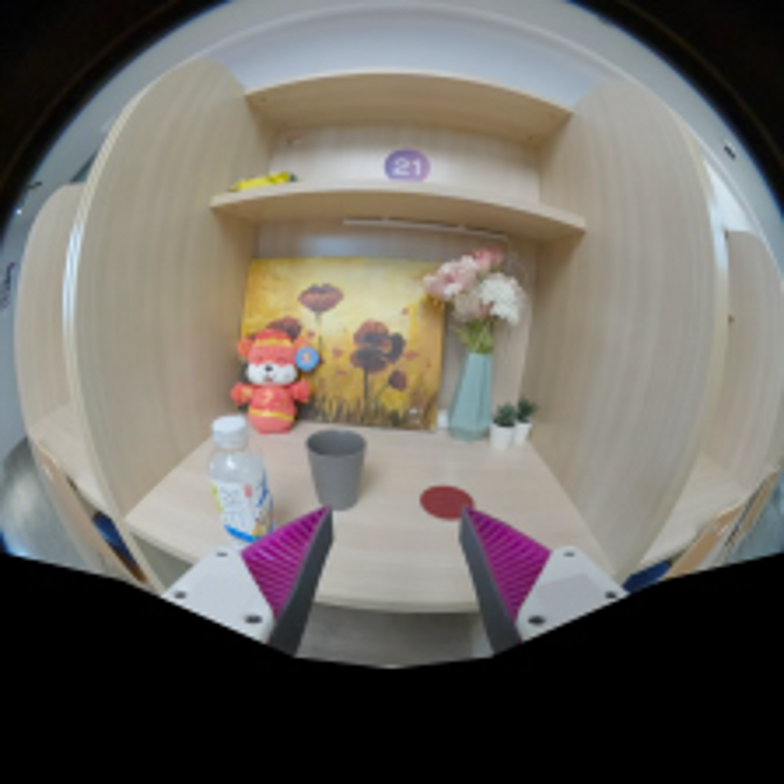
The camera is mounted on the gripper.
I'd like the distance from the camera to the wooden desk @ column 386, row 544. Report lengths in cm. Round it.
Roughly 38 cm.

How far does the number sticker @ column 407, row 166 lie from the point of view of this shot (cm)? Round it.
About 62 cm.

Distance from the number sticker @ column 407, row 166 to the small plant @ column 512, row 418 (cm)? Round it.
I get 67 cm.

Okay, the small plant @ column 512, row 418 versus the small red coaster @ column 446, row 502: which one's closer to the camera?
That would be the small red coaster.

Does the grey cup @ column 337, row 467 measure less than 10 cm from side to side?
yes

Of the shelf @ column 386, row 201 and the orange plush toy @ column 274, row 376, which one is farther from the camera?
The orange plush toy is farther.

